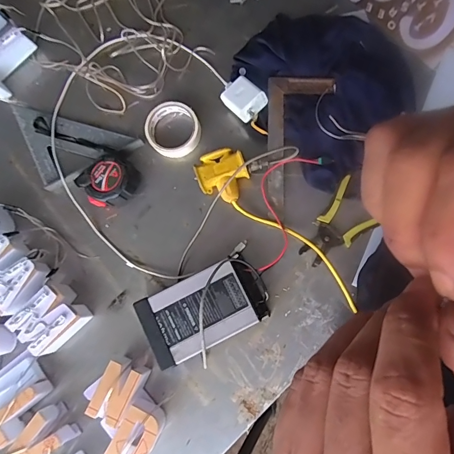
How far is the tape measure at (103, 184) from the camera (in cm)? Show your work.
Endpoints: (88, 200), (133, 164)
True span ≈ 9.5 cm
Apparent span = √((133 − 88)² + (200 − 164)²) = 58 px
Focal length ≈ 380 px
Depth = focal length × true span ÷ apparent span = 380 × 9.5 ÷ 58 = 62.2 cm
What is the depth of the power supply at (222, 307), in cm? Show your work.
Endpoints: (147, 338), (263, 283)
True span ≈ 19.6 cm
Apparent span = √((263 − 147)² + (338 − 283)²) = 128 px
Depth = focal length × true span ÷ apparent span = 380 × 19.6 ÷ 128 = 58.2 cm
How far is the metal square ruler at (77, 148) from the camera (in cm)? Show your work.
Endpoints: (41, 181), (141, 139)
True span ≈ 18.4 cm
Apparent span = √((141 − 41)² + (181 − 139)²) = 108 px
Depth = focal length × true span ÷ apparent span = 380 × 18.4 ÷ 108 = 64.7 cm
